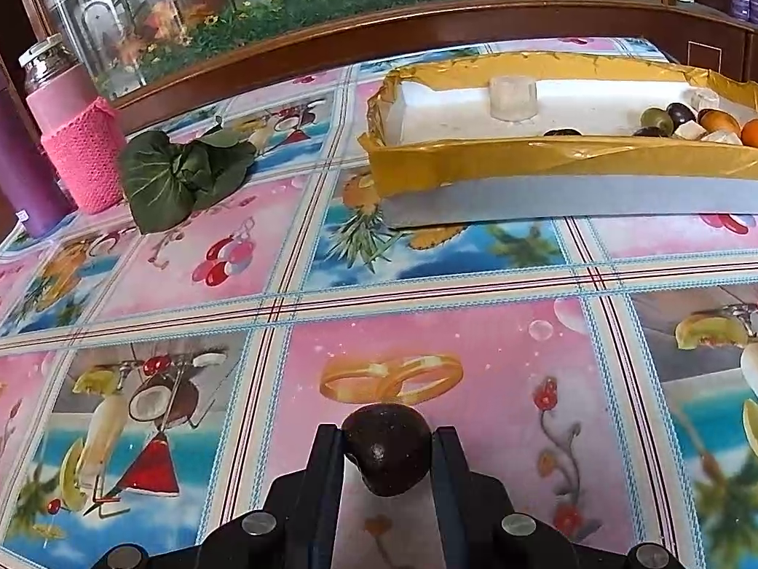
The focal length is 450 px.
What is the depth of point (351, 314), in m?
0.20
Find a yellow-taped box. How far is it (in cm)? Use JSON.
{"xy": [593, 169], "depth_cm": 18.4}
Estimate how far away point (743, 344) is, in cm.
13.9
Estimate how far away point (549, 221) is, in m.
0.21
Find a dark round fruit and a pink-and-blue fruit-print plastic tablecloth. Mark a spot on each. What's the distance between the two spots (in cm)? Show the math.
Dark round fruit: at (389, 458), depth: about 12.0 cm
Pink-and-blue fruit-print plastic tablecloth: at (462, 285), depth: about 19.5 cm
Difference across the image: about 6.3 cm
Depth difference = 19.5 - 12.0 = 7.5 cm
Total distance = sqrt(difference across the image^2 + depth difference^2) = sqrt(6.3^2 + 7.5^2) = 9.8 cm
